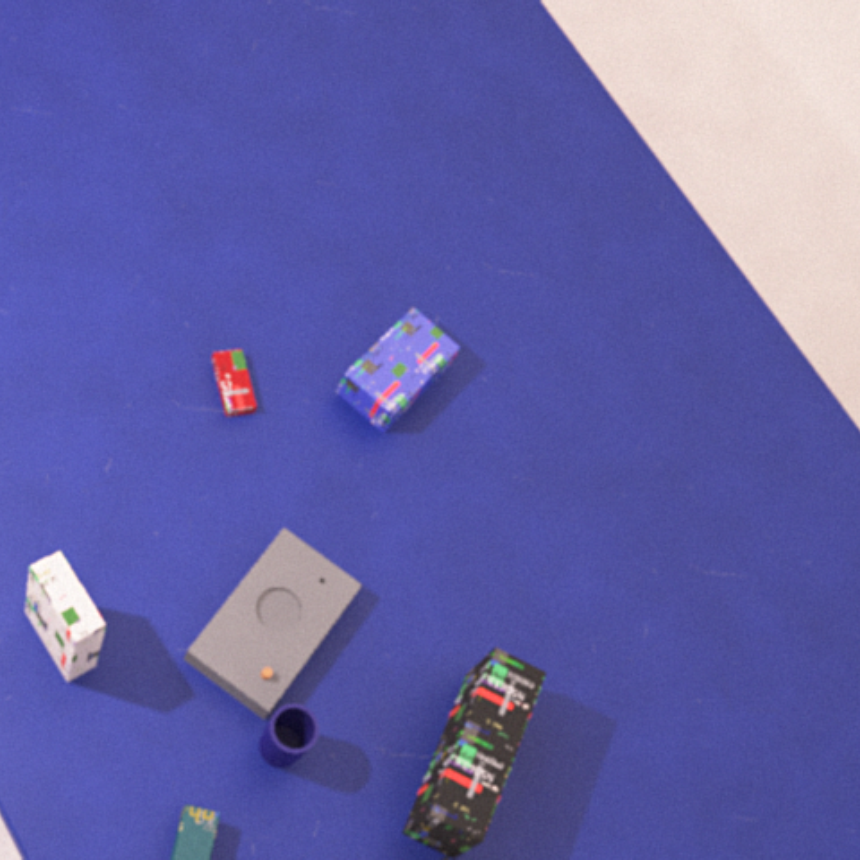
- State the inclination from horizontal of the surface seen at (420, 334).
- 0°
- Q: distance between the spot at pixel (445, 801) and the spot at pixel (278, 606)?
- 197 mm
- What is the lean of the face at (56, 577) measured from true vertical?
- 90°
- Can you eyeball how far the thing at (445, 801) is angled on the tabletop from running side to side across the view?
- 68°
